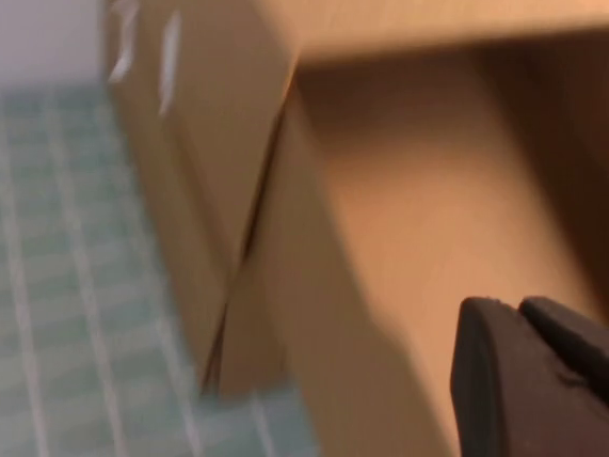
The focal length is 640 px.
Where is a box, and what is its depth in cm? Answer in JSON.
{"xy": [238, 355], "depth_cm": 40.4}
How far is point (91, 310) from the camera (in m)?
0.503
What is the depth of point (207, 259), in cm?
38.7
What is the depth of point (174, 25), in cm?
37.1
